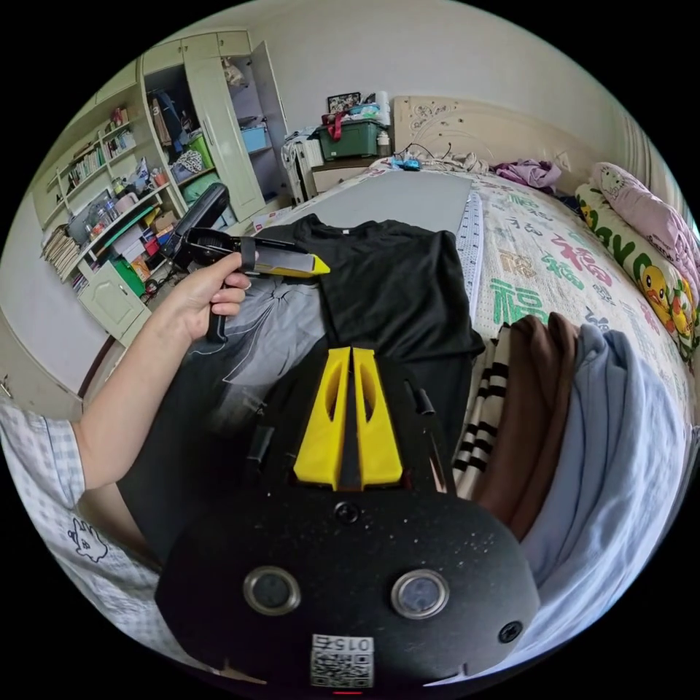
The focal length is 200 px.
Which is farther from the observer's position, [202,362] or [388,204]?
[388,204]

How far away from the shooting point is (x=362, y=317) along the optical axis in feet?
0.71

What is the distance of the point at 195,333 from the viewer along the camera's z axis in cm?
18.6

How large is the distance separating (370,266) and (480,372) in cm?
19.4

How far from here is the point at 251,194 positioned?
1.71 m

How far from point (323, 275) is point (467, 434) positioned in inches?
9.92

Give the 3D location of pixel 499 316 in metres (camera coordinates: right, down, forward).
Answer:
(0.194, -0.047, 0.215)

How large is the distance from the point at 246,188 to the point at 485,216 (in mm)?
2355

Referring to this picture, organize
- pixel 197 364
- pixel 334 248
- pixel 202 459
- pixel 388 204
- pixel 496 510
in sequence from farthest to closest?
1. pixel 388 204
2. pixel 334 248
3. pixel 197 364
4. pixel 202 459
5. pixel 496 510

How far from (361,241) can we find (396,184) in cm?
54.6

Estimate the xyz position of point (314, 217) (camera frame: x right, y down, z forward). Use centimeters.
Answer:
(-6.8, -29.9, 39.1)

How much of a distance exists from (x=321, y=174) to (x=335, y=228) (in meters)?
1.45

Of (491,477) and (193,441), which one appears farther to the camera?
(193,441)

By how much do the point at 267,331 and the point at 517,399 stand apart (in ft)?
0.88

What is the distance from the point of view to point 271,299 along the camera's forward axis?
269 mm

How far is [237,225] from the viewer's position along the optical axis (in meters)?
1.78

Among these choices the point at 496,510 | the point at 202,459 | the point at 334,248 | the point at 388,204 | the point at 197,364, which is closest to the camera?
the point at 496,510

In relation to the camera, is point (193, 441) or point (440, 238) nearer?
point (193, 441)

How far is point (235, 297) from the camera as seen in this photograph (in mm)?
205

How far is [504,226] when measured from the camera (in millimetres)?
356

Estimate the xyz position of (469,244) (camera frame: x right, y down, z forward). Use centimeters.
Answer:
(22.9, -20.3, 30.9)

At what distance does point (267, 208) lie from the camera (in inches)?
77.70

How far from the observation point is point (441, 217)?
38.3 centimetres
